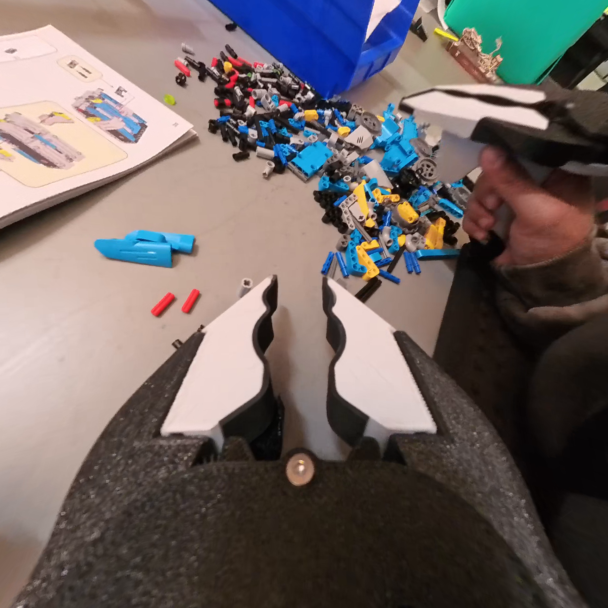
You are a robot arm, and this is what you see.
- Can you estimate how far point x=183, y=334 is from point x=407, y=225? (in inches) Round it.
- Somewhere around 9 inches.
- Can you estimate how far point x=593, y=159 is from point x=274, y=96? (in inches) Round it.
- Somewhere around 11 inches.
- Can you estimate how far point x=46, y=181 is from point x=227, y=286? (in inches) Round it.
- Somewhere around 4 inches.
